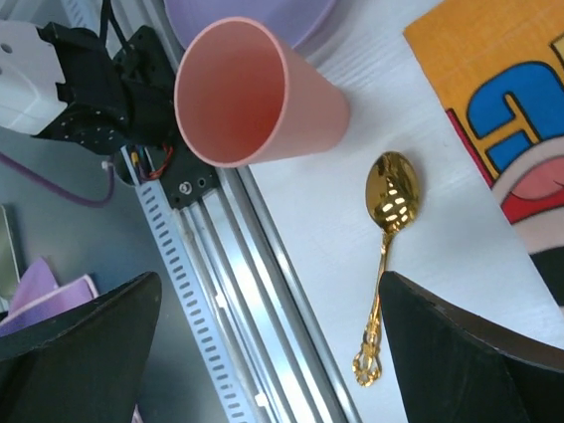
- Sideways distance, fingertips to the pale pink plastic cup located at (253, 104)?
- 1.5 centimetres to the left or so.
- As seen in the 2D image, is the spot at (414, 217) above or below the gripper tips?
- The spot at (414, 217) appears above the gripper tips in the 2D image.
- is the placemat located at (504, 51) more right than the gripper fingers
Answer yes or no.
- Yes
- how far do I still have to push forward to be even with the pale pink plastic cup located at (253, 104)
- Roughly 17.7 centimetres.
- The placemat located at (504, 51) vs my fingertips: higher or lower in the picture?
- The placemat located at (504, 51) is higher in the picture.
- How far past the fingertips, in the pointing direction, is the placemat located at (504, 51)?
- 17.8 centimetres from the fingertips.
